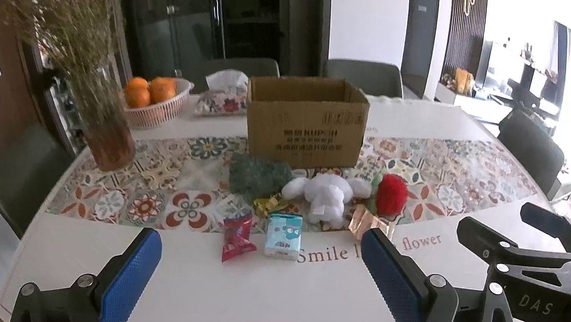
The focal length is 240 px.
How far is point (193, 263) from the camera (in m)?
0.335
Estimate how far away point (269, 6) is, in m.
1.515
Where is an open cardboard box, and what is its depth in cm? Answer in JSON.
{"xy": [305, 127], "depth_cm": 44.1}
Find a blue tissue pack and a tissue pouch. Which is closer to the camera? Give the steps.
Blue tissue pack: pixel (284, 237), depth ≈ 34.1 cm
Tissue pouch: pixel (223, 98), depth ≈ 68.1 cm
Compare the depths: 34.1 < 68.1
Closer to the camera: blue tissue pack
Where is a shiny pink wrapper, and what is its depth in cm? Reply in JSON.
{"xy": [370, 222], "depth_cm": 34.5}
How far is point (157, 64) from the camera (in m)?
1.650
